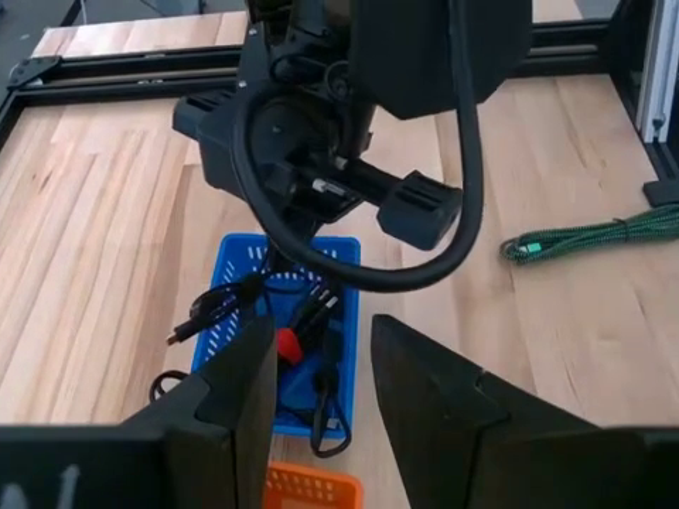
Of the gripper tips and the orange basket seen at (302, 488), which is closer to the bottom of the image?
The orange basket seen at (302, 488) is closer to the bottom edge than the gripper tips.
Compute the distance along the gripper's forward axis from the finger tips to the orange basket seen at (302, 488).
Estimated 13 centimeters.
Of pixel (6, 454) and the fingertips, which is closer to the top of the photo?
The fingertips are closer to the top edge than pixel (6, 454).
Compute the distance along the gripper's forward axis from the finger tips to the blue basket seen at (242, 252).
Estimated 27 centimeters.
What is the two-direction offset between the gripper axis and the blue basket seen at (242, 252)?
It's 5 centimeters left and 7 centimeters down.
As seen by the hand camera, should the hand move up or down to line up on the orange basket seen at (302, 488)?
Down from the camera's view.
